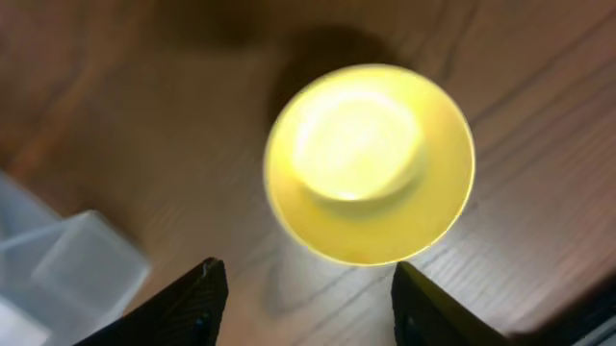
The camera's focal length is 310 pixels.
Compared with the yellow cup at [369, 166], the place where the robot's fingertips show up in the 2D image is lower.
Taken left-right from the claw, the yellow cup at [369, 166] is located 4.4 centimetres to the right.
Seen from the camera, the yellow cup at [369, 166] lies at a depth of 22.0 centimetres.
